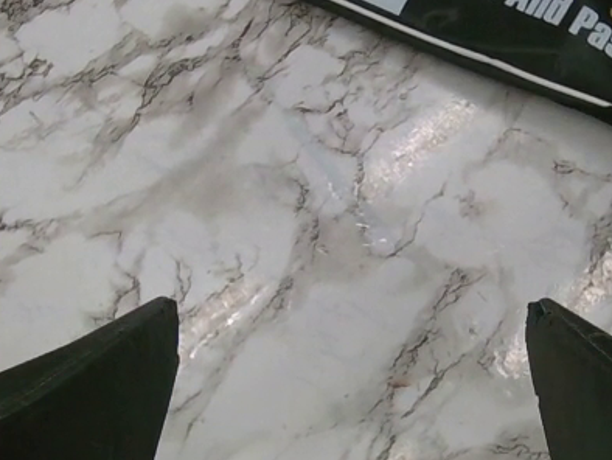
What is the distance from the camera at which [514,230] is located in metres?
0.335

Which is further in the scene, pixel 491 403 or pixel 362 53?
pixel 362 53

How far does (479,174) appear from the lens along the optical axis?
34.0cm

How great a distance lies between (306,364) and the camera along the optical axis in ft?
1.075

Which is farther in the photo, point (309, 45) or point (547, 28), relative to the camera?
point (309, 45)

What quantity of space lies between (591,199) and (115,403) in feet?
0.987

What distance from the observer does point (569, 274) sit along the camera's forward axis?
0.330 metres

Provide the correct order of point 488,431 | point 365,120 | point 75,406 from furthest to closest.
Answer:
1. point 365,120
2. point 488,431
3. point 75,406

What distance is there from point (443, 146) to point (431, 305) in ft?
0.298

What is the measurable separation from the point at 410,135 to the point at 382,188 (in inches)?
1.38

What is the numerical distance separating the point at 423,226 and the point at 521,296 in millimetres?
67

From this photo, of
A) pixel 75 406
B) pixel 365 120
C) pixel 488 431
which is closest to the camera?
pixel 75 406

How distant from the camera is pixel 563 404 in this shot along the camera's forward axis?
114mm

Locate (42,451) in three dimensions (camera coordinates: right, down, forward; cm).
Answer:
(-3.8, 3.3, 9.4)

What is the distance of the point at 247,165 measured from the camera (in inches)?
13.58

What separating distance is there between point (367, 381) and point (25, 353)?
17.9 centimetres

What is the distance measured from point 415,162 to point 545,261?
3.67 inches

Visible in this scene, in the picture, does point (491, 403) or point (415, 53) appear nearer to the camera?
point (491, 403)

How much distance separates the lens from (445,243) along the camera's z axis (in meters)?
0.335

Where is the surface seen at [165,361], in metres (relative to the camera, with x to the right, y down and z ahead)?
(-0.032, 0.030, 0.143)

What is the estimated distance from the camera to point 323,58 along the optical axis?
0.353 meters

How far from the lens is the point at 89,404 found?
107mm

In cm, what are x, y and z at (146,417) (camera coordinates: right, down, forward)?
(-3.3, 3.9, 13.2)
